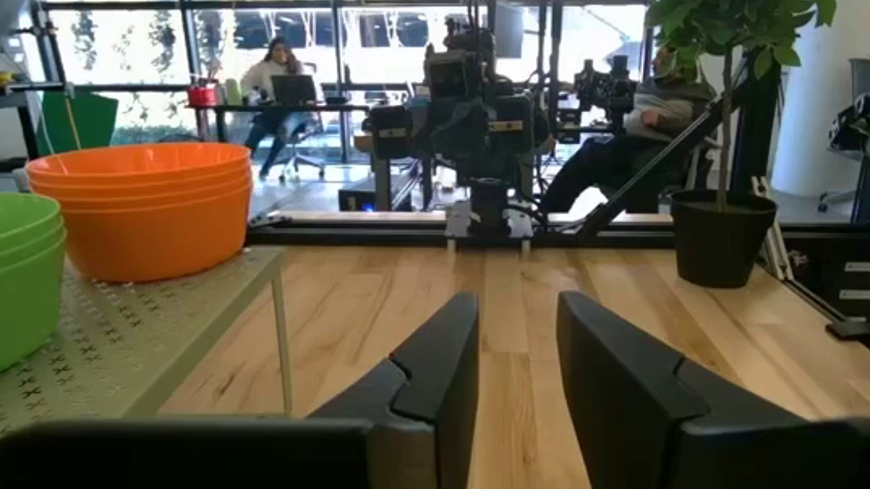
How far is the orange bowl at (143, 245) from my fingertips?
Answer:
approx. 26.1cm
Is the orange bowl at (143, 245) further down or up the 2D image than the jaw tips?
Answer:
up
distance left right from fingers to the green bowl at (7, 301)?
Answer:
left: 19.4cm
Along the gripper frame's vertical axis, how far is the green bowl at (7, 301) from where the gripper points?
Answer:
down: 4.2cm
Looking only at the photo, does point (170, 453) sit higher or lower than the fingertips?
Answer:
lower
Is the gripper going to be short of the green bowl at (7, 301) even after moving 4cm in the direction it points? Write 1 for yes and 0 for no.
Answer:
1
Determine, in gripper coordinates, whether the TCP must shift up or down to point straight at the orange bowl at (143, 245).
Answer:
down
